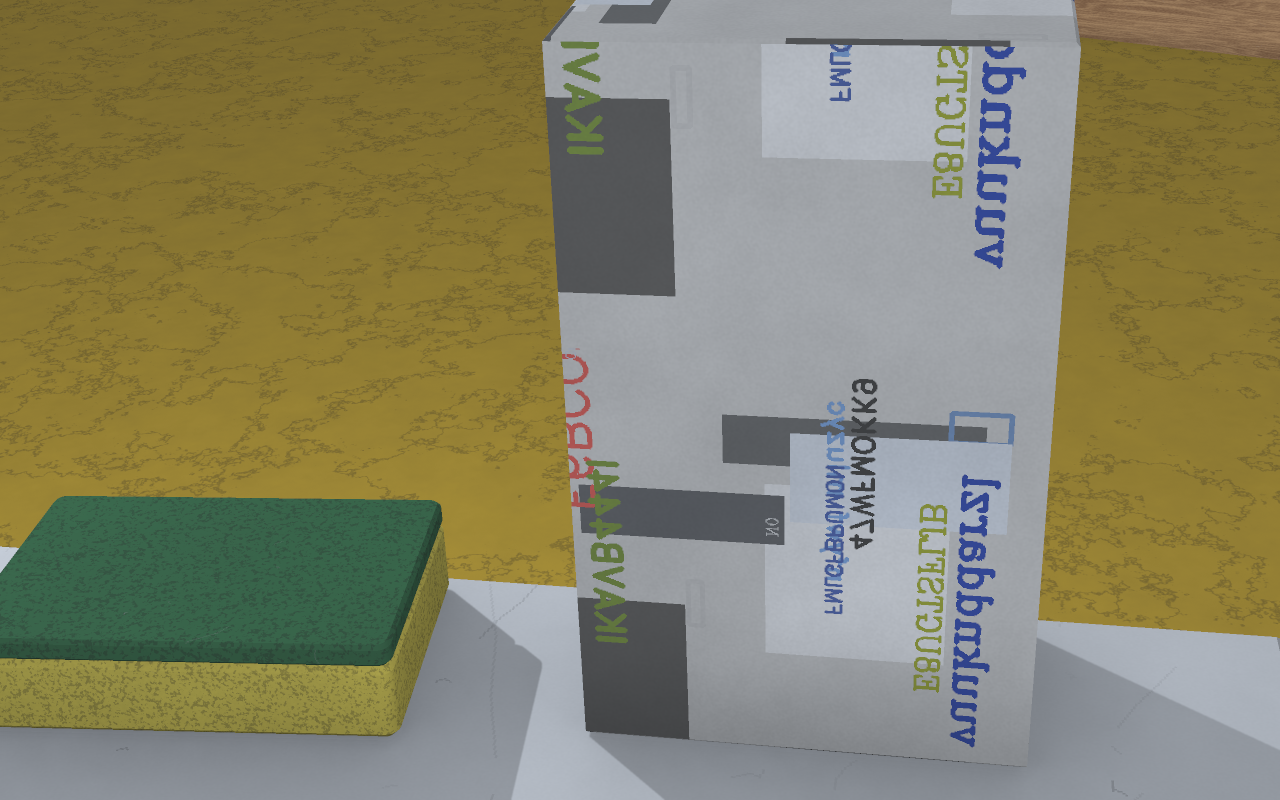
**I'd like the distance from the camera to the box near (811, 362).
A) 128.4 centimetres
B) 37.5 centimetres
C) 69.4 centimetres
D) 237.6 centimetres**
B) 37.5 centimetres

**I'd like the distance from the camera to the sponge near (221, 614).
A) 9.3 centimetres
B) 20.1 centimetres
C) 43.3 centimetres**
C) 43.3 centimetres

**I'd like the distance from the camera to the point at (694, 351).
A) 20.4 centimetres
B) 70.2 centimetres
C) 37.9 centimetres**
C) 37.9 centimetres

